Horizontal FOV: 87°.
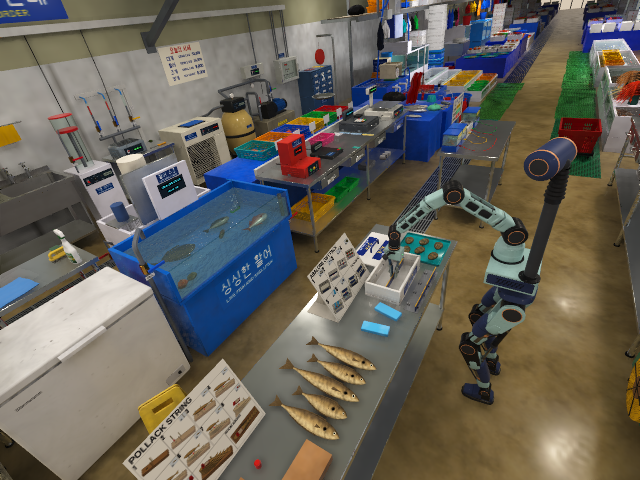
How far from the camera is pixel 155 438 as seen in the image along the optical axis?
1094 millimetres

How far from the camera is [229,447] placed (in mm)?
1246

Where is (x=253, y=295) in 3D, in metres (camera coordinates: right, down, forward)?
(-0.584, 0.488, 2.974)

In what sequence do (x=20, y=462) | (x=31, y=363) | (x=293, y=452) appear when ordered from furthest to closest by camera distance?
(x=20, y=462), (x=31, y=363), (x=293, y=452)

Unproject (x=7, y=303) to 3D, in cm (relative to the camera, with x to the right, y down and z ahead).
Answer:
(-199.9, 40.6, 216.4)

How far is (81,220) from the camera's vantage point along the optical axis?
4529 mm

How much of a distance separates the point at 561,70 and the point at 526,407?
11541 mm

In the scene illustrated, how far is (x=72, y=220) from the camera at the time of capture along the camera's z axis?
14.987ft

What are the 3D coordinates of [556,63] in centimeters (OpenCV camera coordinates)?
(764.9, -570.8, 1094.2)

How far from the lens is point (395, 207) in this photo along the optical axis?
431.5cm

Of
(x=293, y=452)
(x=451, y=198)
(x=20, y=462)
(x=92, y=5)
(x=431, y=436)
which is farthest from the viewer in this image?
(x=92, y=5)

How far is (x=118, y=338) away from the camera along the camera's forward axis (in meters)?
2.001

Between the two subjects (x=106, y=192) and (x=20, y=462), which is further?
(x=106, y=192)

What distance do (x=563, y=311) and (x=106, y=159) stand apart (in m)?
5.485

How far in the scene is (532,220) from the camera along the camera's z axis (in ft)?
12.296

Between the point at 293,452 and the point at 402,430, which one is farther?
the point at 402,430

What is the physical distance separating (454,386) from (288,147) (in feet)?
7.938

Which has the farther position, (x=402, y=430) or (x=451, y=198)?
(x=402, y=430)

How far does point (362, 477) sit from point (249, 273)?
1689 millimetres

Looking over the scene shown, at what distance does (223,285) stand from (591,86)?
9992mm

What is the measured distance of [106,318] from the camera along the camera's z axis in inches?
75.41

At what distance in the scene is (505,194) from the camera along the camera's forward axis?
14.069 feet

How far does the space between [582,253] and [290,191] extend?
3.091 metres
